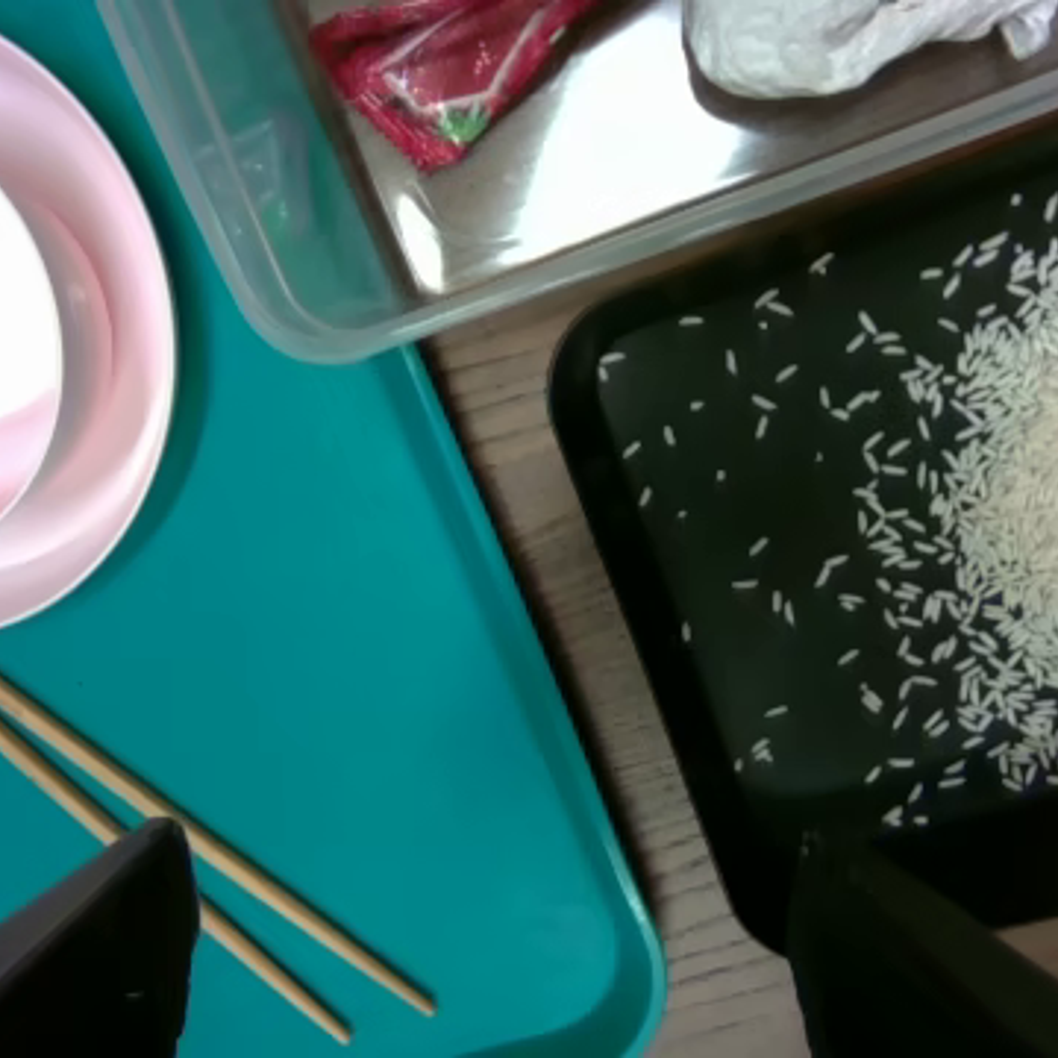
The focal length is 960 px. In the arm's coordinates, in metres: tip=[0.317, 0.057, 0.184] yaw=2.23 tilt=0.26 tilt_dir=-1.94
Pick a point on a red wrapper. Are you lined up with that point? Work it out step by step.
Red wrapper: at (433, 60)
Going straight down, the gripper lands at: (578, 513)
Gap right in the image ≈ -0.040 m
Gap up in the image ≈ 0.121 m
Image right, in the arm's axes = (cos(yaw), sin(yaw)) = (cos(2.23), sin(2.23)) = (-0.612, 0.790)
Image up, in the arm's axes = (-sin(yaw), cos(yaw)) = (-0.790, -0.612)
Move = gap right × image right + gap up × image up = -0.040 × (-0.612, 0.790) + 0.121 × (-0.790, -0.612) = (-0.071, -0.106) m
New position = tip + move = (0.317, 0.057) + (-0.071, -0.106) = (0.246, -0.049) m
Length of the move = √((-0.071)² + (-0.106)²) = 0.128 m
Lined up (within 0.02 m)? 0.128 ≥ 0.02, so no
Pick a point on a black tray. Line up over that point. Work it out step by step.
Black tray: at (1056, 850)
Going straight down, the gripper lands at: (578, 513)
Gap right in the image ≈ 0.134 m
Gap up in the image ≈ -0.089 m
Image right, in the arm's axes = (cos(yaw), sin(yaw)) = (cos(2.23), sin(2.23)) = (-0.612, 0.790)
Image up, in the arm's axes = (-sin(yaw), cos(yaw)) = (-0.790, -0.612)
Move = gap right × image right + gap up × image up = 0.134 × (-0.612, 0.790) + (-0.089) × (-0.790, -0.612) = (-0.012, 0.160) m
New position = tip + move = (0.317, 0.057) + (-0.012, 0.160) = (0.305, 0.217) m
Length of the move = √((-0.012)² + 0.160²) = 0.160 m
Already lined up (within 0.02 m)? 0.160 ≥ 0.02, so no
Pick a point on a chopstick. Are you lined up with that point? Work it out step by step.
Chopstick: at (30, 762)
Going straight down, the gripper lands at: (578, 513)
Gap right in the image ≈ -0.185 m
Gap up in the image ≈ -0.093 m
Image right, in the arm's axes = (cos(yaw), sin(yaw)) = (cos(2.23), sin(2.23)) = (-0.612, 0.790)
Image up, in the arm's axes = (-sin(yaw), cos(yaw)) = (-0.790, -0.612)
Move = gap right × image right + gap up × image up = -0.185 × (-0.612, 0.790) + (-0.093) × (-0.790, -0.612) = (0.187, -0.089) m
New position = tip + move = (0.317, 0.057) + (0.187, -0.089) = (0.504, -0.032) m
Length of the move = √(0.187² + (-0.089)²) = 0.207 m
Lined up (within 0.02 m)? 0.207 ≥ 0.02, so no
